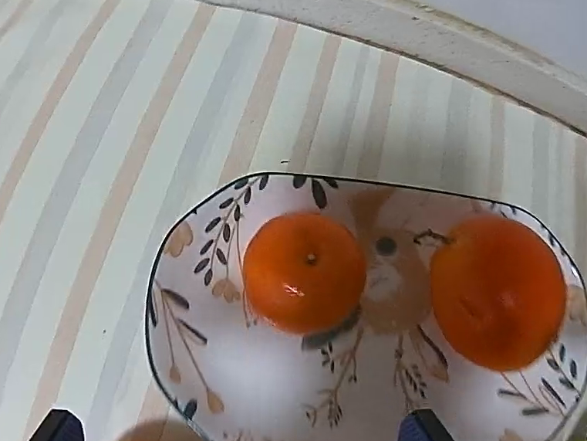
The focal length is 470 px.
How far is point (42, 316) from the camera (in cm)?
26.9
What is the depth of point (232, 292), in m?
0.267
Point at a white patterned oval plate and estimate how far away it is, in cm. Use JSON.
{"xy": [263, 393], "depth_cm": 25.4}
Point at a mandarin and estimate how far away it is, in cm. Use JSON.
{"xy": [305, 271], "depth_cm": 22.1}
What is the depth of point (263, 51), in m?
0.316
